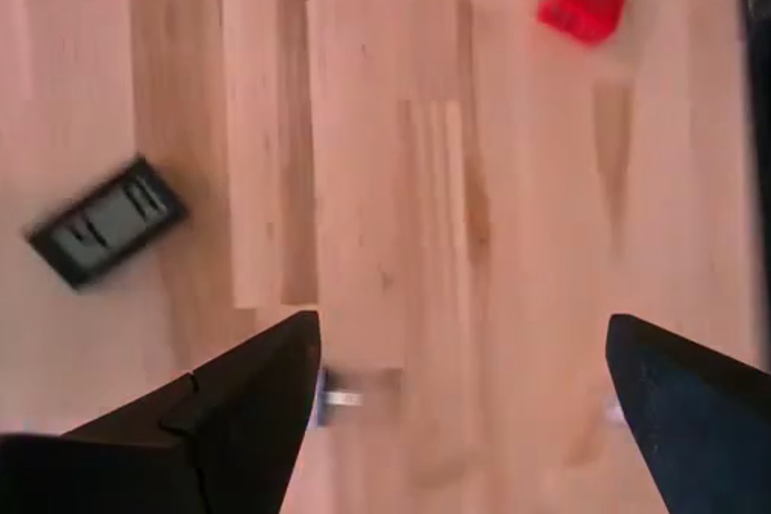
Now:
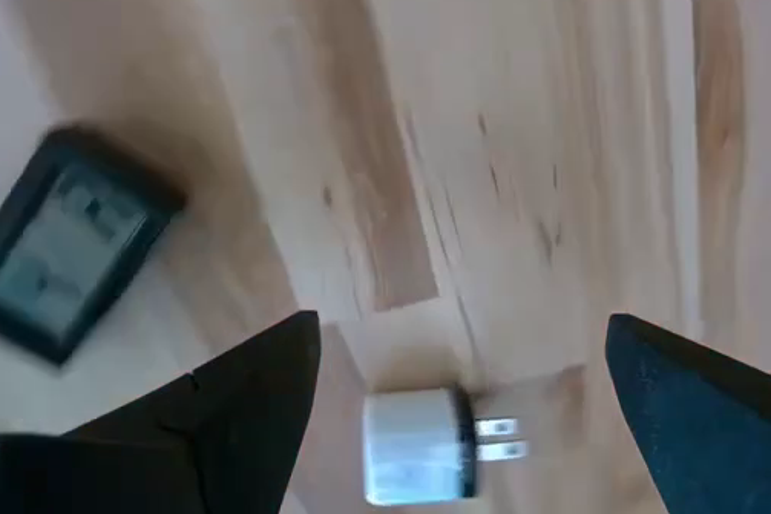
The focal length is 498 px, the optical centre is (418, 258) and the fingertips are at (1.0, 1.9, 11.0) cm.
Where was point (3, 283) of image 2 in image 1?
[65, 229]
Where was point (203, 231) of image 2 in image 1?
[191, 233]
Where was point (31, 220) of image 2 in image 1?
[99, 196]
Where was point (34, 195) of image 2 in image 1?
[107, 184]
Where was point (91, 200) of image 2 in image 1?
[140, 194]
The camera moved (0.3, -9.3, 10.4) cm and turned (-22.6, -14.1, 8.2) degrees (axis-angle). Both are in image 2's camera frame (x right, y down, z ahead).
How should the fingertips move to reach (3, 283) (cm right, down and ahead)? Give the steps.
In image 1: (65, 229)
Lens distortion: small
With the camera's turn undone = (65, 229) rotated by (22.6, 14.1, -8.2) degrees = (191, 77)
Disparity in y = 77 - 283 = -206 px
Pixels from centre = 77 - 258 = -181 px
Depth = (focal length * move down - pixels from centre * move ahead) / disparity = (498 * (-9.3) - (-181) * 10.4) / (-206) = (-4631.4 - (-1882.4)) / (-206) = -2749 / (-206) = 13.3 cm
Right of the camera ≈ -11.3 cm
Down from the camera ≈ 0.7 cm
Offset = (right, down, depth) - fingertips = (-11.3, 0.7, 13.3) - (1.0, 1.9, 11.0) = (-12.3, -1.2, 2.3) cm
Between the fingers? no
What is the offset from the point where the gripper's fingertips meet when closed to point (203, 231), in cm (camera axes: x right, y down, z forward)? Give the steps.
In image 1: (191, 233)
Lens distortion: small
With the camera's turn undone = (191, 233) rotated by (22.6, 14.1, -8.2) degrees = (299, 57)
Disparity in y = 57 - 231 = -174 px
Pixels from centre = 57 - 258 = -201 px
Depth = (focal length * move down - pixels from centre * move ahead) / disparity = (498 * (-9.3) - (-201) * 10.4) / (-174) = (-4631.4 - (-2090.4)) / (-174) = -2541 / (-174) = 14.6 cm
Right of the camera = (x - centre x) * depth / focal length = (203 - 418) * 14.6 / 498 = -6.3 cm
Down from the camera = (y - centre y) * depth / focal length = (231 - 258) * 14.6 / 498 = -0.8 cm
Offset = (right, down, depth) - fingertips = (-6.3, -0.8, 14.6) - (1.0, 1.9, 11.0) = (-7.3, -2.7, 3.6) cm
Between the fingers? no
